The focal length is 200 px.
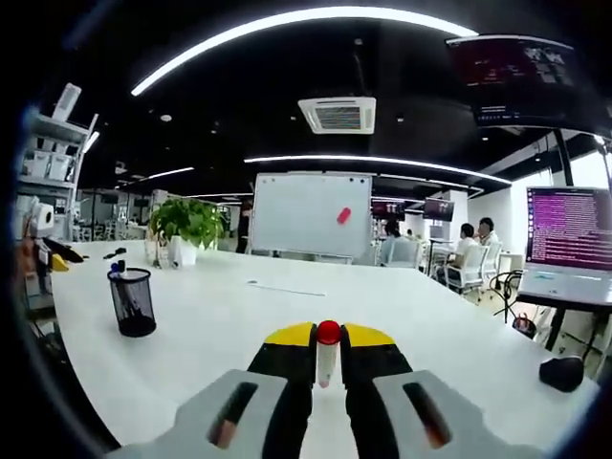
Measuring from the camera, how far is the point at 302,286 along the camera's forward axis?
2.159 ft

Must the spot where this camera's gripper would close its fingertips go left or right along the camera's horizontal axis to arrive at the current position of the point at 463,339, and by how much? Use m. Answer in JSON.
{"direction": "right", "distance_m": 0.256}

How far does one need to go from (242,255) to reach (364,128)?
99.30 inches

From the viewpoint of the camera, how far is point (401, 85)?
181.8 cm

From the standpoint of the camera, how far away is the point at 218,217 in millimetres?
861

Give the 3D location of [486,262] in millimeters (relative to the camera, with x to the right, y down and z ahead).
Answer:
(2677, 465, 2430)

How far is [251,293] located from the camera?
533 millimetres

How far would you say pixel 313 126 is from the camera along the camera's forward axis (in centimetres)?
271.7

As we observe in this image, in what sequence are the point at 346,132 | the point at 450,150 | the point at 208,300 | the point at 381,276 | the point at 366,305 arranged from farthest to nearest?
the point at 450,150
the point at 346,132
the point at 381,276
the point at 366,305
the point at 208,300

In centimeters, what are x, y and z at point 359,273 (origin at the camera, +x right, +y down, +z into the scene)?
(18.2, 18.7, 93.9)

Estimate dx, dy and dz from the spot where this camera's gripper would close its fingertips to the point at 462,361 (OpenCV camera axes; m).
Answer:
(0.207, 0.142, 0.077)

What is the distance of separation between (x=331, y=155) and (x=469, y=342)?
4300 millimetres

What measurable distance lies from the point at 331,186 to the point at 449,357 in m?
1.343

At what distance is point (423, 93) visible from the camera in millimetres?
1860

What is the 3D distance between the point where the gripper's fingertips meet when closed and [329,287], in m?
0.555

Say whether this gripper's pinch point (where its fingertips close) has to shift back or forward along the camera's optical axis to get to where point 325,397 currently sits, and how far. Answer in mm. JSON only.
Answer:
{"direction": "forward", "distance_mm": 44}

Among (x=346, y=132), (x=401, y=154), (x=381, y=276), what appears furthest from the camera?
(x=401, y=154)

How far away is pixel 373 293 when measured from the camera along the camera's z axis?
2.016 feet

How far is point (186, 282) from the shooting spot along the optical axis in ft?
1.722

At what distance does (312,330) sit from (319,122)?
9.827ft

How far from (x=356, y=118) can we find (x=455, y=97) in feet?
4.784

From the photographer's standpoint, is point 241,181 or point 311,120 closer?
point 311,120

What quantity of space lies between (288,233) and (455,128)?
3.131 meters

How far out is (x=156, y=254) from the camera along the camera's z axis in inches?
27.00

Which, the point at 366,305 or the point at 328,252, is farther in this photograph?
the point at 328,252

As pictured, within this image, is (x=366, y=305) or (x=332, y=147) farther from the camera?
(x=332, y=147)

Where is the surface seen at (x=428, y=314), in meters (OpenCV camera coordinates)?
(0.266, 0.198, 0.418)
